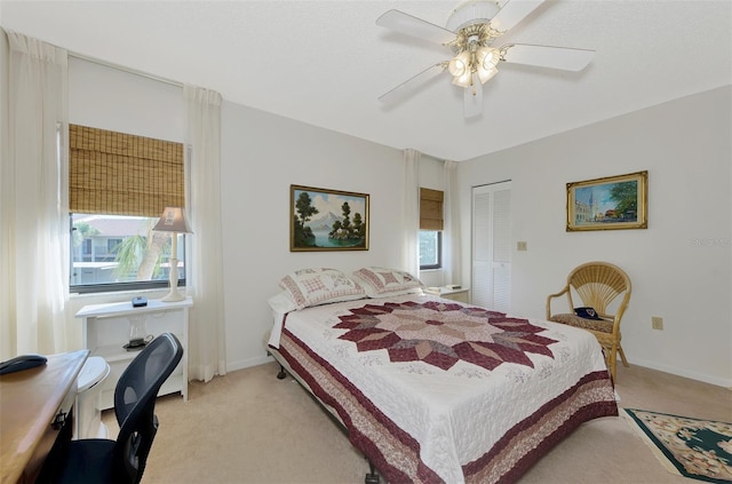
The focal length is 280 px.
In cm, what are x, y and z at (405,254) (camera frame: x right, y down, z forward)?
(56, 18, 397)

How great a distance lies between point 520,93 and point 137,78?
10.8 ft

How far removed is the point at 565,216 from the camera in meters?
3.39

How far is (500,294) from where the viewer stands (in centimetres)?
405

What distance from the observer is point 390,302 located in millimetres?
2857

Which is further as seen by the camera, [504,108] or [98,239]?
[504,108]

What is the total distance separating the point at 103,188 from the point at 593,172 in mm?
4742

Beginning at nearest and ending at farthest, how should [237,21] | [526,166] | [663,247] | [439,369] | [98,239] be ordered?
[439,369] → [237,21] → [98,239] → [663,247] → [526,166]

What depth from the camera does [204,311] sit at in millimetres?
2525

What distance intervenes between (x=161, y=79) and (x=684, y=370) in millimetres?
5383

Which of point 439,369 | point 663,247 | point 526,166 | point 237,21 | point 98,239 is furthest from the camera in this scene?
point 526,166

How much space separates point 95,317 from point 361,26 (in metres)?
2.68

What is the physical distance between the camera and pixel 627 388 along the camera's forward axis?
2408 millimetres

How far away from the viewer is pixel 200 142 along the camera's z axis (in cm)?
254

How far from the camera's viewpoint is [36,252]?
1.92m

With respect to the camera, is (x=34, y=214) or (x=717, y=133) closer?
(x=34, y=214)

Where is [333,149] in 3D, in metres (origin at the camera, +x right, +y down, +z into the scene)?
(-0.40, -1.13, 3.41)

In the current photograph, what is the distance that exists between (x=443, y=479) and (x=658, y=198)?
3363 mm

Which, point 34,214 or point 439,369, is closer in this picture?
point 439,369

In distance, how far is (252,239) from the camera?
287cm

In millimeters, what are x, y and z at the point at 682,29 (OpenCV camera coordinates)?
(1997, -1343, 1771)

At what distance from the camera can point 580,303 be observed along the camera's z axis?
3234 millimetres

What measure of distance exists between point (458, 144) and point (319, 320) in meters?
3.02
